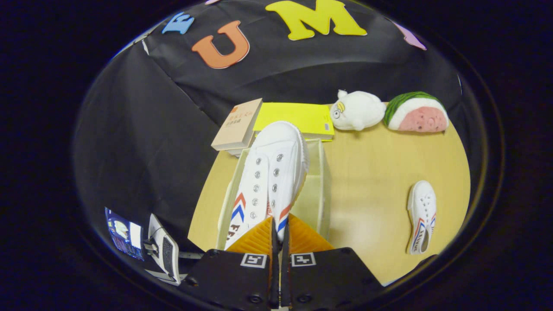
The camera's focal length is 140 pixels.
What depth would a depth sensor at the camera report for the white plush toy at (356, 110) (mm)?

354 mm

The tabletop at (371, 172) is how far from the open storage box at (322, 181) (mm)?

215 mm

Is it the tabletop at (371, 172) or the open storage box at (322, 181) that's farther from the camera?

The tabletop

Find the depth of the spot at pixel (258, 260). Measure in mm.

58 mm

